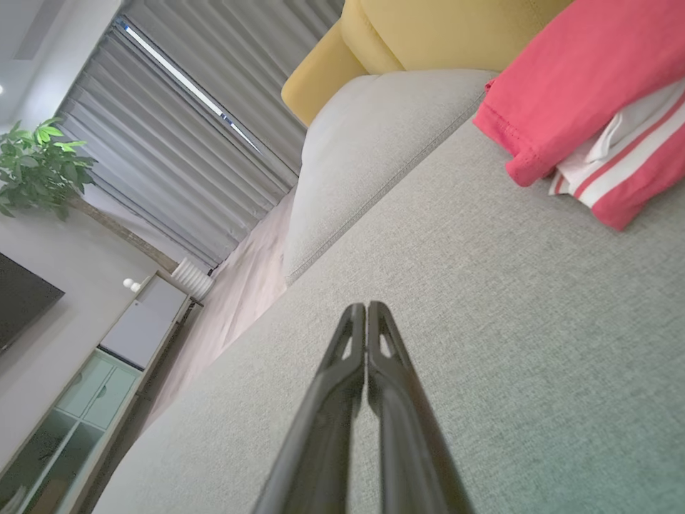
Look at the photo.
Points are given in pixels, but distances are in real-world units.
**Now find how far the spot at pixel (339, 84) is from the spot at pixel (495, 472). Round it. Say it as you would aloud.**
Two hundred seventy-six centimetres.

**Based on this photo, what's the distance between the spot at pixel (26, 210) and the spot at pixel (566, 215)? Round it. Say it as you would aloud.**
Three hundred eighty-three centimetres.

**Could you work out the distance between the spot at pixel (195, 238) and the spot at pixel (217, 186)? Round it. Say it as you would aloud.**
Sixty-six centimetres.

**camera to the spot at pixel (26, 210) distance pls
Round it. Say it as you would aloud.**
Two hundred ninety-one centimetres.

